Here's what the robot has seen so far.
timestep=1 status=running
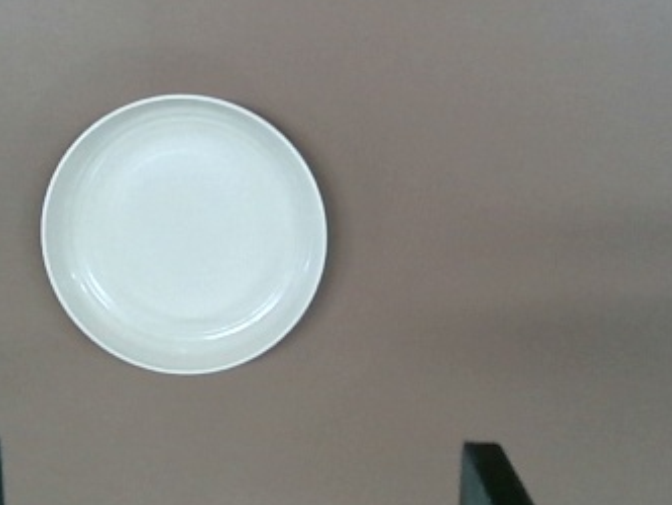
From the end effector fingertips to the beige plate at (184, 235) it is forty centimetres.
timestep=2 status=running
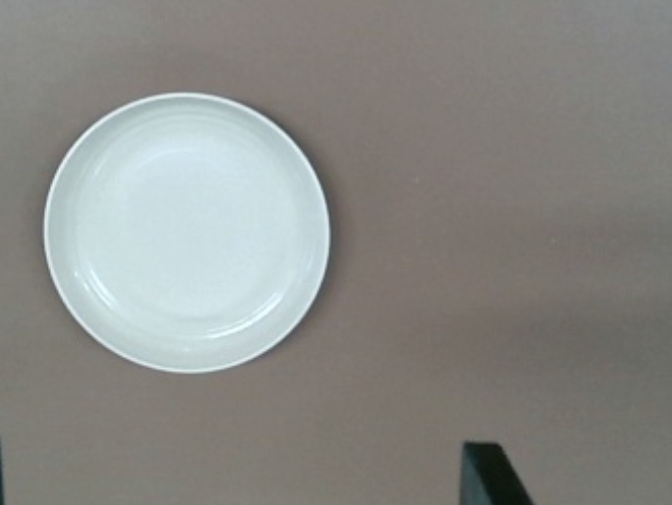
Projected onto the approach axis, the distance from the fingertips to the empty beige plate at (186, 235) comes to forty centimetres.
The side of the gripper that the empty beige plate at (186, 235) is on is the left.
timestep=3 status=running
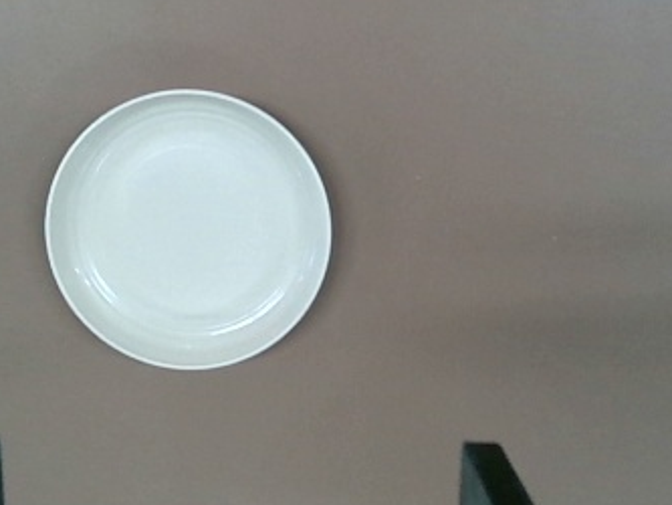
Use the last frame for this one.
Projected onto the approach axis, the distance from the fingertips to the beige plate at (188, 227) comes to forty centimetres.
